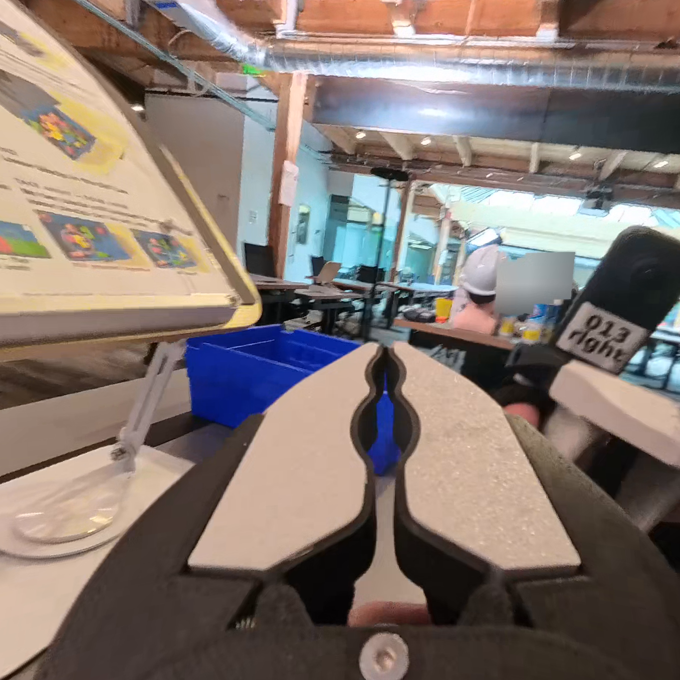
sensor-to-pixel (347, 48) distance: 3.882m
pixel (165, 286) observed depth: 0.325m
which farther pixel (262, 663) or pixel (451, 299): pixel (451, 299)
pixel (639, 122) distance from lens: 3.477m
Euclidean pixel (451, 299)–pixel (347, 48): 2.938m
closer to camera (pixel (16, 485) vs pixel (511, 583)): pixel (511, 583)
